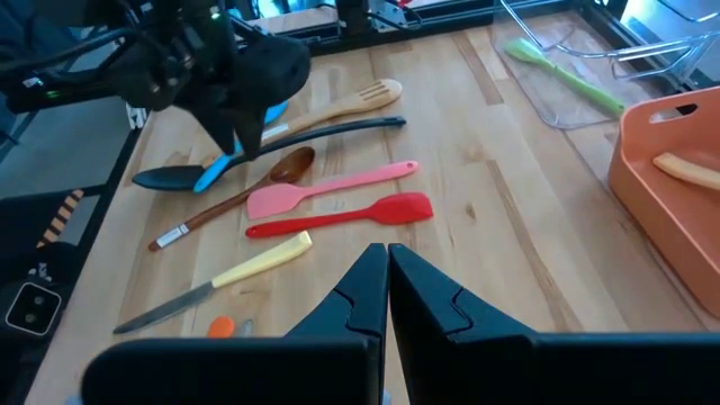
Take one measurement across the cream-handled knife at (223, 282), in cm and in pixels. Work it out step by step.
Real size: about 20.4 cm
Opposite edges: (127, 332), (310, 238)
Size in pixels = sqrt((310 - 127)^2 + (332 - 238)^2) = 206 px
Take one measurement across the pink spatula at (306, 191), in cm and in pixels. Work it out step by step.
Real size: about 20.8 cm
Opposite edges: (247, 206), (417, 164)
Size in pixels = sqrt((417 - 247)^2 + (206 - 164)^2) = 175 px
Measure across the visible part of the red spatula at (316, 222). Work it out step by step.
Real size: about 20.6 cm
Opposite edges: (247, 234), (430, 203)
Size in pixels = sqrt((430 - 247)^2 + (234 - 203)^2) = 186 px
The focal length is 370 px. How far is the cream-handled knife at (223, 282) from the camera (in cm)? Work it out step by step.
Distance from the camera = focal length * real size / size in pixels = 370 * 20.4 / 206 = 36.6 cm
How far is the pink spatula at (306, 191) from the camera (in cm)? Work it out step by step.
Distance from the camera = focal length * real size / size in pixels = 370 * 20.8 / 175 = 44.0 cm
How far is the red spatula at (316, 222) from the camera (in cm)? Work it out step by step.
Distance from the camera = focal length * real size / size in pixels = 370 * 20.6 / 186 = 41.0 cm
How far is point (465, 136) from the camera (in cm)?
46.2
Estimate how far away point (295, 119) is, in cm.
52.2
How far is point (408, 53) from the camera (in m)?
0.60
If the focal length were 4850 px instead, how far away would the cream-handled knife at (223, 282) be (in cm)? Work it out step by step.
Distance from the camera = focal length * real size / size in pixels = 4850 * 20.4 / 206 = 480.3 cm
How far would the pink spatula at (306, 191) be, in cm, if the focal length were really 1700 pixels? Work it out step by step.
Distance from the camera = focal length * real size / size in pixels = 1700 * 20.8 / 175 = 202.1 cm
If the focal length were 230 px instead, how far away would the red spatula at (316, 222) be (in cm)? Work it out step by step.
Distance from the camera = focal length * real size / size in pixels = 230 * 20.6 / 186 = 25.5 cm
